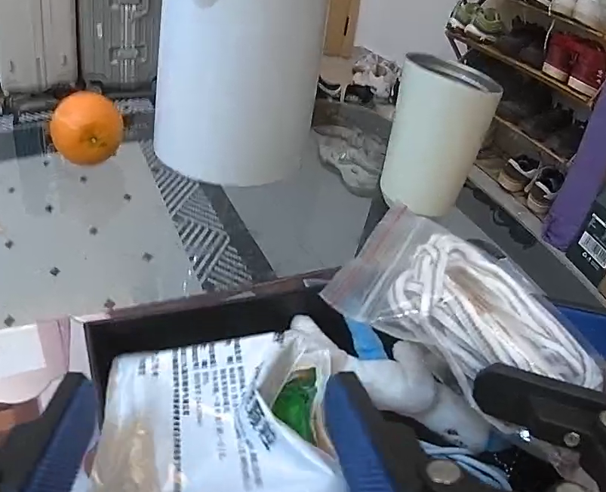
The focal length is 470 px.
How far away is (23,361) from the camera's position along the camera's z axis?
0.207 m

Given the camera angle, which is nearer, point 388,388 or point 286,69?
point 388,388

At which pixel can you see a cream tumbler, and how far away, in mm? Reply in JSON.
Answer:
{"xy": [438, 133], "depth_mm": 343}

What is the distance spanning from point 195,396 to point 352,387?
0.166 ft

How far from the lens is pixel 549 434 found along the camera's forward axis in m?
0.121

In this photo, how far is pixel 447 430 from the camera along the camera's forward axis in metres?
0.182

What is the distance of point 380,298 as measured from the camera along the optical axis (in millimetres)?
145

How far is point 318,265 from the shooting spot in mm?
325

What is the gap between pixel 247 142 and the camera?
372 mm

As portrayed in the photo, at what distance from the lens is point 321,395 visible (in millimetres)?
154

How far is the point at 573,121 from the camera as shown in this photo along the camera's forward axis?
1.387 metres

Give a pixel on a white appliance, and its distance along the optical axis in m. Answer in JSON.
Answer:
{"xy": [238, 46], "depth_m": 0.322}

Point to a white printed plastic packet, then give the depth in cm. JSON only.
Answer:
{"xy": [207, 438], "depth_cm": 12.0}

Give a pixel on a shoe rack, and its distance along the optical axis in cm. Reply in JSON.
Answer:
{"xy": [547, 16], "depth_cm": 124.0}

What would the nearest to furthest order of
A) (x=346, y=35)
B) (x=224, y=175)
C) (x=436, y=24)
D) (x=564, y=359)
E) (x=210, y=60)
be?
(x=564, y=359), (x=210, y=60), (x=224, y=175), (x=436, y=24), (x=346, y=35)

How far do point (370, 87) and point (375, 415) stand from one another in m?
1.797

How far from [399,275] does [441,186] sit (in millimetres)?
243

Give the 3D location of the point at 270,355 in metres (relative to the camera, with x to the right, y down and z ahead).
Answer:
(-0.010, 0.035, 0.147)

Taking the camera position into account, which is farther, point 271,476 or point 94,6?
point 94,6

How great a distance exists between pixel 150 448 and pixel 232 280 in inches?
7.21

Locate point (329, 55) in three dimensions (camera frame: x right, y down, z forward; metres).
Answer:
(0.181, -1.063, 2.456)
